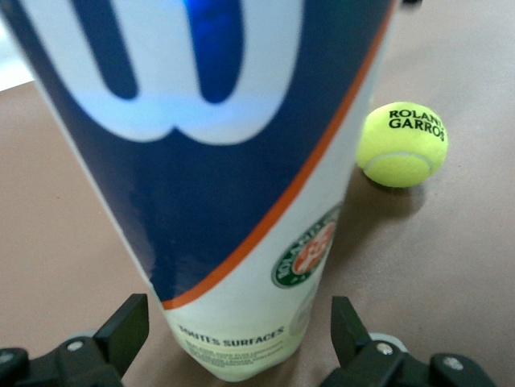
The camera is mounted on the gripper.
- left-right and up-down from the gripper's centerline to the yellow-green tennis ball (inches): right 4 and up 4
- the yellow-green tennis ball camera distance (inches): 9
